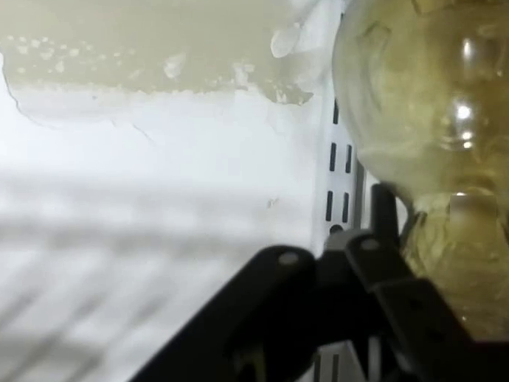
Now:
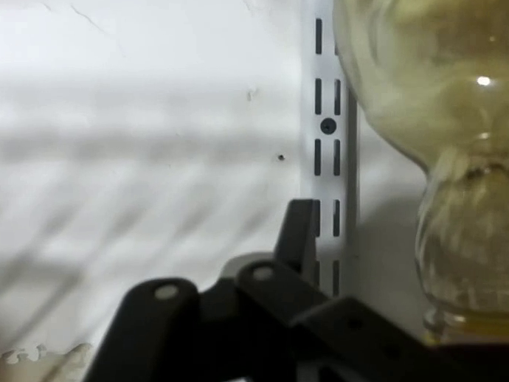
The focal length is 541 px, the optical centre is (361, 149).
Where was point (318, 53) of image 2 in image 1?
[331, 170]
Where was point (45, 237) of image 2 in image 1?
[75, 319]
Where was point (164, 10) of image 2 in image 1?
[206, 131]
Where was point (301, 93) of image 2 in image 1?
[314, 203]
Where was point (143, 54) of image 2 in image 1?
[184, 164]
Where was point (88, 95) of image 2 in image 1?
[133, 195]
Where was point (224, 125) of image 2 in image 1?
[245, 228]
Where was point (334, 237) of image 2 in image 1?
hidden
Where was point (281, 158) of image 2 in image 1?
hidden
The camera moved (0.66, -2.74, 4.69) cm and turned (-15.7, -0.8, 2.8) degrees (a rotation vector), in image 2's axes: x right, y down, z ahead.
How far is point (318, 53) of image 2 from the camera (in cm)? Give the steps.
Same point in image 1: (331, 170)
Lens distortion: small
With the camera's turn undone = (331, 170) rotated by (15.7, 0.8, -2.8) degrees = (335, 21)
Disparity in y = 21 - 53 = -32 px
Pixels from centre = 21 - 149 = -128 px
Depth = (focal length × move down - pixels from centre × move ahead) / disparity = (541 × (-2.74) - (-128) × 4.69) / (-32) = (-1482.34 - (-600.32)) / (-32) = -882.02 / (-32) = 27.6 cm
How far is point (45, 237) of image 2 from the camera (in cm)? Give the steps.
Same point in image 1: (75, 319)
Lens distortion: small
With the camera's turn undone = (75, 319) rotated by (15.7, 0.8, -2.8) degrees = (103, 178)
Disparity in y = 178 - 237 = -59 px
Pixels from centre = 178 - 149 = 29 px
Depth = (focal length × move down - pixels from centre × move ahead) / disparity = (541 × (-2.74) - 29 × 4.69) / (-59) = (-1482.34 - 136.01) / (-59) = -1618.35 / (-59) = 27.4 cm
